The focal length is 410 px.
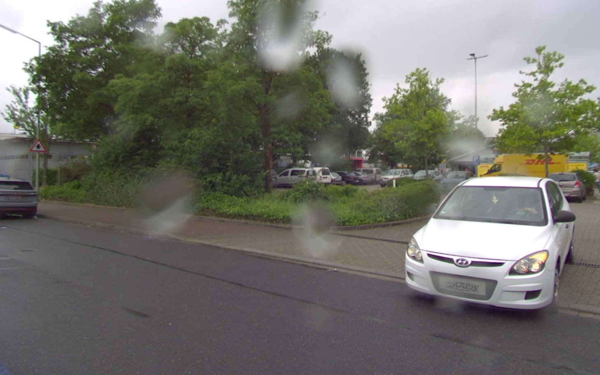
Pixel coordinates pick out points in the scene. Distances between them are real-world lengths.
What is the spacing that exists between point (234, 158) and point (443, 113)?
17662 millimetres

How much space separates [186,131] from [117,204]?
14.5ft

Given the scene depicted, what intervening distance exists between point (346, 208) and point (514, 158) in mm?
27679

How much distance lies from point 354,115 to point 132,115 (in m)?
39.4

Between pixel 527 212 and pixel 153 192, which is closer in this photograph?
pixel 527 212

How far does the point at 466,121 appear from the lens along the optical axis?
27.5m

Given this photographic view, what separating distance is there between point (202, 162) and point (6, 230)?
599 centimetres

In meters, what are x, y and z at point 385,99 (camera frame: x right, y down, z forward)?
(6.23, -6.20, 29.14)

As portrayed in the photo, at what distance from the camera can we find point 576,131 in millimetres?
24200

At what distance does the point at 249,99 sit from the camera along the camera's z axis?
1474 cm

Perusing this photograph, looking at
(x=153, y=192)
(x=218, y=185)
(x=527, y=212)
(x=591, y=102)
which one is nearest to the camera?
(x=527, y=212)

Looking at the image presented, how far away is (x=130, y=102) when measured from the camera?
17.7m

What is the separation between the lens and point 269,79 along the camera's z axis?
1535 cm

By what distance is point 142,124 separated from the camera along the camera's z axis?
51.7 feet

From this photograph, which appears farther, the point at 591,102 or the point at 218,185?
the point at 591,102

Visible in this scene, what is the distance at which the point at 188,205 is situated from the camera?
14189 millimetres

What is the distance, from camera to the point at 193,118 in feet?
53.8

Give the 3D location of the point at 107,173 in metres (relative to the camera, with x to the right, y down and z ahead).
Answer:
(-8.39, -0.62, 18.09)

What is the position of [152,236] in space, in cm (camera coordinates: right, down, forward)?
(-396, 127, 1119)

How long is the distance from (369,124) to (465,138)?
90.8ft

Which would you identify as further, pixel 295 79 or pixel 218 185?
pixel 295 79

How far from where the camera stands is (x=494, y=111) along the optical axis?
24.5 meters

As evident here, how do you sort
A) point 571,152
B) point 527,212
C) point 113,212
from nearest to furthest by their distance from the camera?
1. point 527,212
2. point 113,212
3. point 571,152
